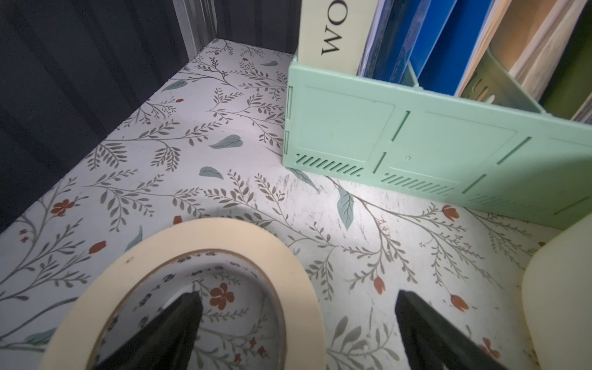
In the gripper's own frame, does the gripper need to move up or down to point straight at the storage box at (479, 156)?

up

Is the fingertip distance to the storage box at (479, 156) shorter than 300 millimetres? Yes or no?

yes

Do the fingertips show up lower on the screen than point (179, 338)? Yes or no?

no

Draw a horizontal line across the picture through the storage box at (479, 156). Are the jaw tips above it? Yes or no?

no

